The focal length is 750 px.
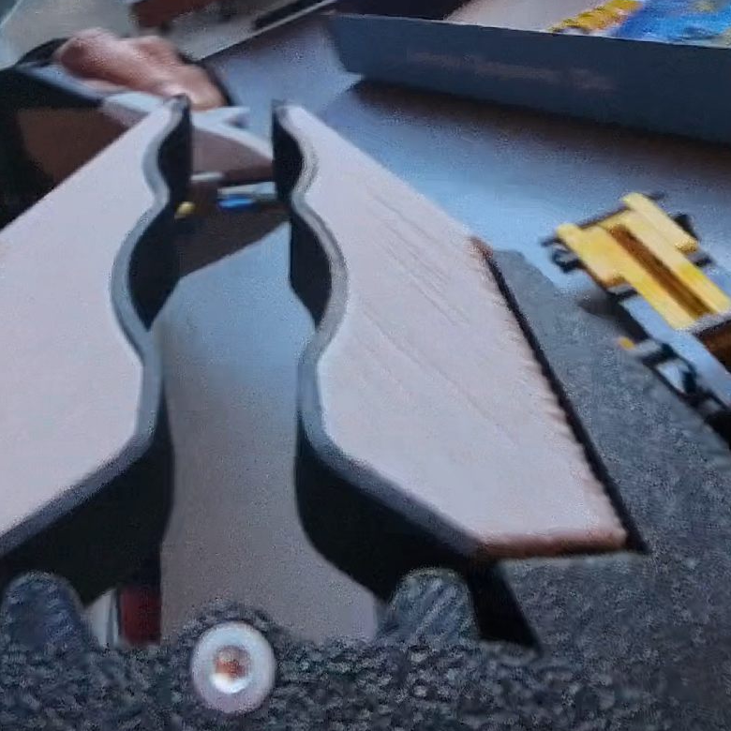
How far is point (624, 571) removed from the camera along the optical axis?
7.2cm

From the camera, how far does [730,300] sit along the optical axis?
1.006 ft

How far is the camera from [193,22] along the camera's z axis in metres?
0.816

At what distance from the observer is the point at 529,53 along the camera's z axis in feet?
1.374

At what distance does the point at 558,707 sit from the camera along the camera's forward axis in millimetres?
60

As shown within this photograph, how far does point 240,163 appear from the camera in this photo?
0.197 metres

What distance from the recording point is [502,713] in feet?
0.192
